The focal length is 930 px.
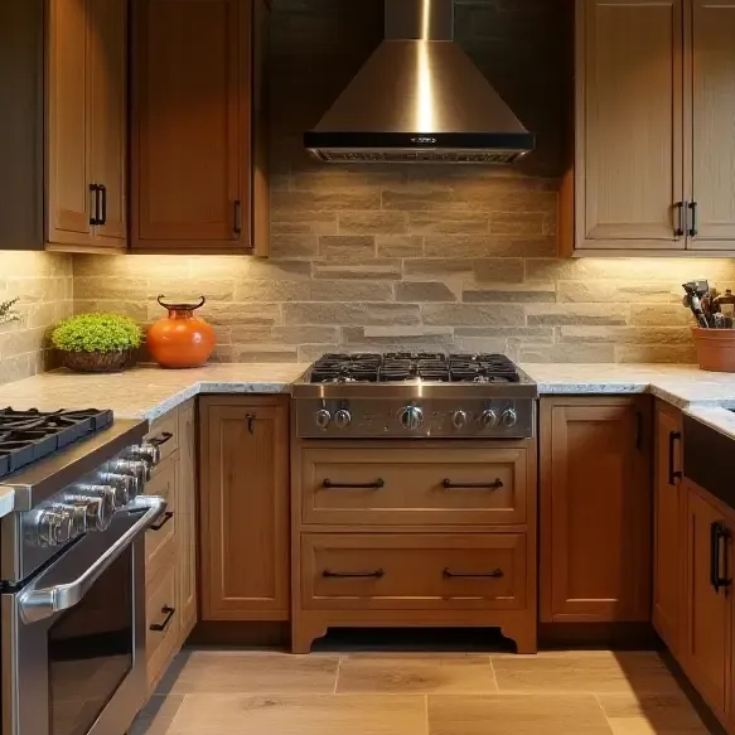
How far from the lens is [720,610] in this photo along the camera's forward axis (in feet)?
8.46

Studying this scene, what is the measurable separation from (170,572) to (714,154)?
2422 mm

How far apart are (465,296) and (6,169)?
6.05ft

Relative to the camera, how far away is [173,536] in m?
2.99

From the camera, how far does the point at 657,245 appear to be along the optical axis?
3431 millimetres

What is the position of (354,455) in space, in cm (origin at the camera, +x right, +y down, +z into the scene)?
(-4, 29, 320)

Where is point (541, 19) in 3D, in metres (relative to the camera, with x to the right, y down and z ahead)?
(0.72, -1.44, 3.66)

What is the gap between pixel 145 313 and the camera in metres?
3.87

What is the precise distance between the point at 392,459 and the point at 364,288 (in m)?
0.91

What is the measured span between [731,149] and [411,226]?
4.23 ft

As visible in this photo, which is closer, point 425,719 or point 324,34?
point 425,719

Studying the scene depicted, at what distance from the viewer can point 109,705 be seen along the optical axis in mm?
2346

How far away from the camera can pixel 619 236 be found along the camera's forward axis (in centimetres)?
343

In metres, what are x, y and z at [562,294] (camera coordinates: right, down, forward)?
(0.81, -0.31, 3.80)

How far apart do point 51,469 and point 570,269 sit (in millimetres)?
2445

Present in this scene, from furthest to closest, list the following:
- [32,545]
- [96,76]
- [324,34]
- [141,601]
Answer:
[324,34] > [96,76] > [141,601] > [32,545]

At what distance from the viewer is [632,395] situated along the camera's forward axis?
3182mm

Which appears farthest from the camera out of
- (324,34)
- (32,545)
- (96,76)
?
(324,34)

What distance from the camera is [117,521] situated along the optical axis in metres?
2.32

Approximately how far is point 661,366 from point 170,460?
198 centimetres

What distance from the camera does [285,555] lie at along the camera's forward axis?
331cm

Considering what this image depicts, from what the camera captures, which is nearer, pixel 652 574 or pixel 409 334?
pixel 652 574
